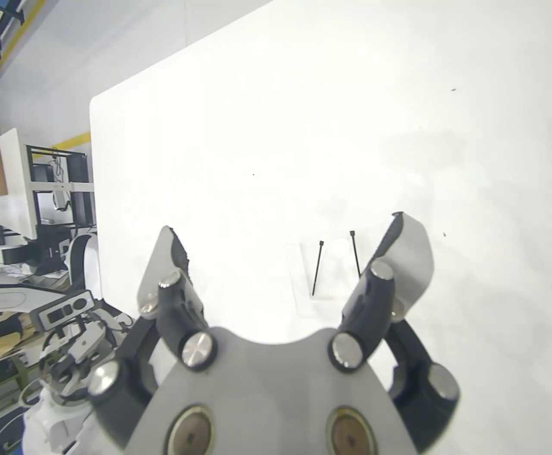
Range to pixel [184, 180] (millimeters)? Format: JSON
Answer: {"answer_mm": 368}
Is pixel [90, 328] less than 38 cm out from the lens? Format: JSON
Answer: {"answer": true}
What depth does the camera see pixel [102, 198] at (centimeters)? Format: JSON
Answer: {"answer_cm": 52.9}
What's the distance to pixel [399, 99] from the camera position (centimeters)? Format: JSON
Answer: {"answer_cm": 20.3}
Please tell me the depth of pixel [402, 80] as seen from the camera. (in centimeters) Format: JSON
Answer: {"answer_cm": 20.0}
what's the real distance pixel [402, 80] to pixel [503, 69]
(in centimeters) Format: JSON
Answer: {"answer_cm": 7.6}
